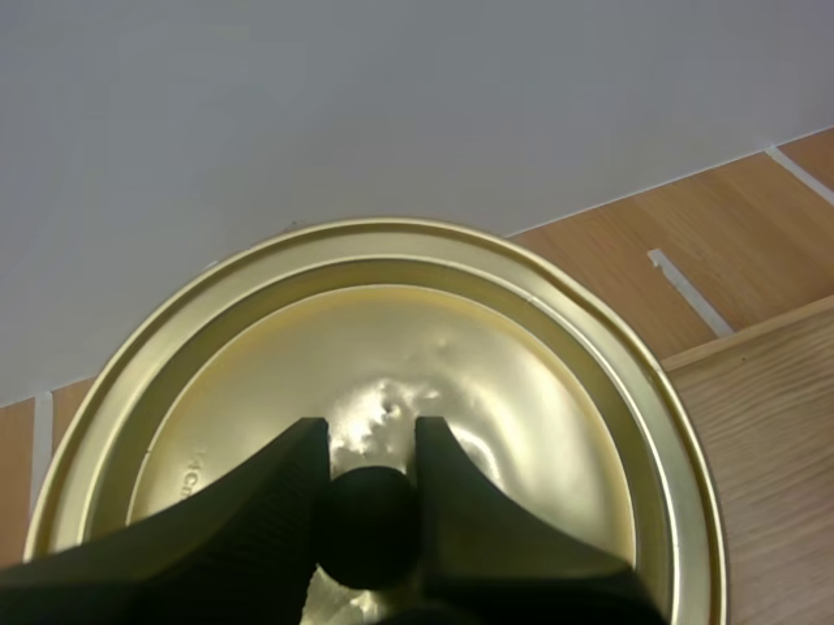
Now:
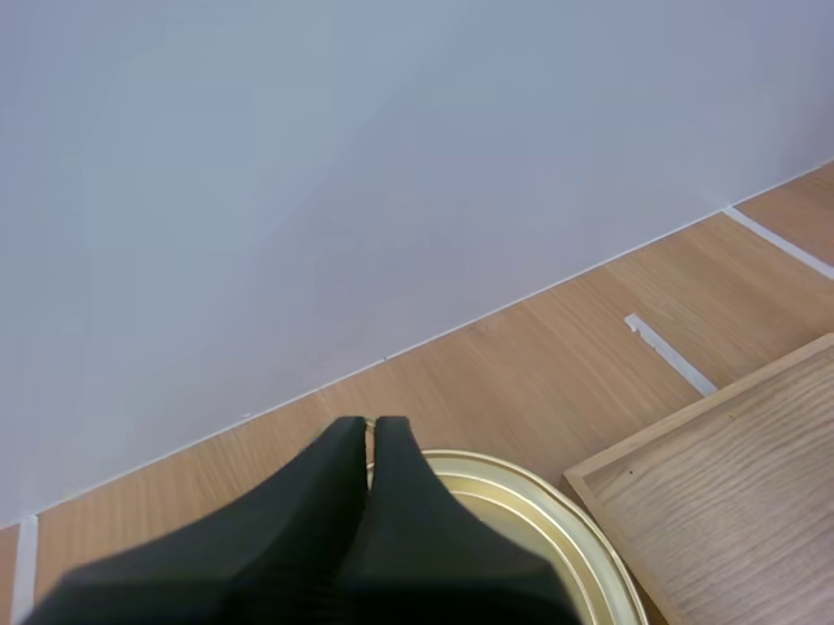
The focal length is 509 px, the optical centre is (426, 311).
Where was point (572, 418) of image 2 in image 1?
hidden
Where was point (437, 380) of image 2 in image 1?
hidden
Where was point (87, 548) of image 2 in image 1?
hidden
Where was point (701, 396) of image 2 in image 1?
[716, 336]
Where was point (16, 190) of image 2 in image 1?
[25, 39]
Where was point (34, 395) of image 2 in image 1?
[47, 271]
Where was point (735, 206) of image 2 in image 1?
[779, 147]
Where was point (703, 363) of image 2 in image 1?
[722, 305]
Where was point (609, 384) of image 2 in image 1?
[624, 316]
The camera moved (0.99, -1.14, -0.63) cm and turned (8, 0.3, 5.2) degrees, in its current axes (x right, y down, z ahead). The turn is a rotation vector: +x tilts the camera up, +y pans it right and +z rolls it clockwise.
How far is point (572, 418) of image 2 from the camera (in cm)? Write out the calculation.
Same point in image 1: hidden, so can't triangulate
Depth ≈ 34.2 cm
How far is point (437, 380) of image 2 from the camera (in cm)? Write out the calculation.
Same point in image 1: hidden, so can't triangulate
Depth ≈ 37.7 cm
